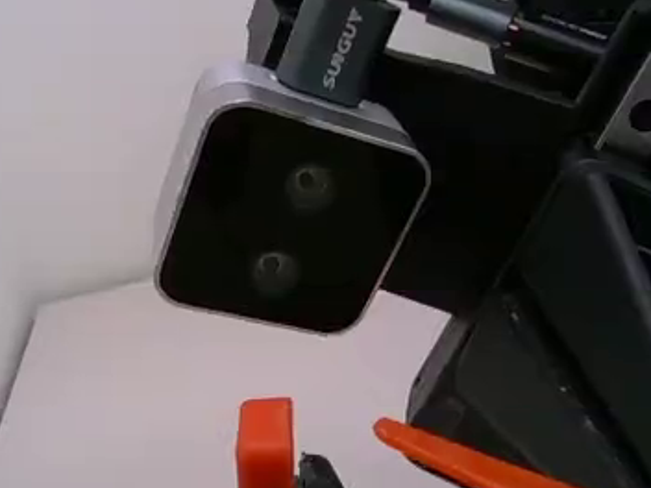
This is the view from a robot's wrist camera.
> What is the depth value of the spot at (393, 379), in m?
About 0.687 meters from the camera.
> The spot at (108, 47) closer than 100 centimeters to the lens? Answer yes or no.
yes
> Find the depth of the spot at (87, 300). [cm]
Maybe 95.7 centimeters.
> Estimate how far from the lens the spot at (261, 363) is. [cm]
Depth: 75.0 centimeters.
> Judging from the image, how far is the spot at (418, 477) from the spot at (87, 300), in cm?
Around 56.0 centimeters, point to point.
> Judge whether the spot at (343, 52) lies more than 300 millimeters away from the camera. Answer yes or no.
no
